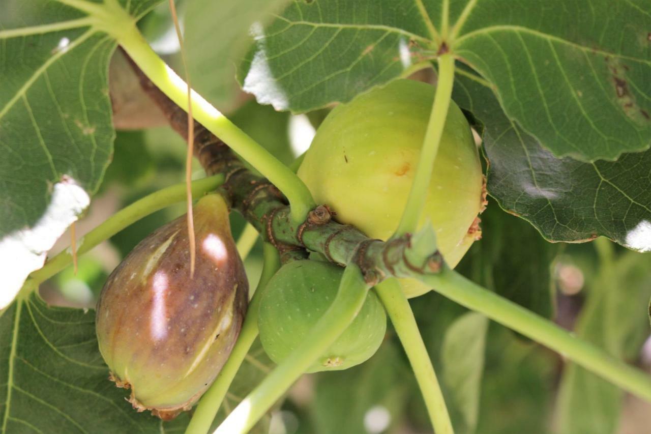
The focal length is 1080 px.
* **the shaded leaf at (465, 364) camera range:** 46.1 centimetres
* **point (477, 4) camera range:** 28.8 centimetres
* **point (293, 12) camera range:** 28.8 centimetres
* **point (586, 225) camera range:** 30.7 centimetres
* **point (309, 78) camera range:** 29.0 centimetres
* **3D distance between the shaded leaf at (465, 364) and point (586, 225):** 16.6 centimetres
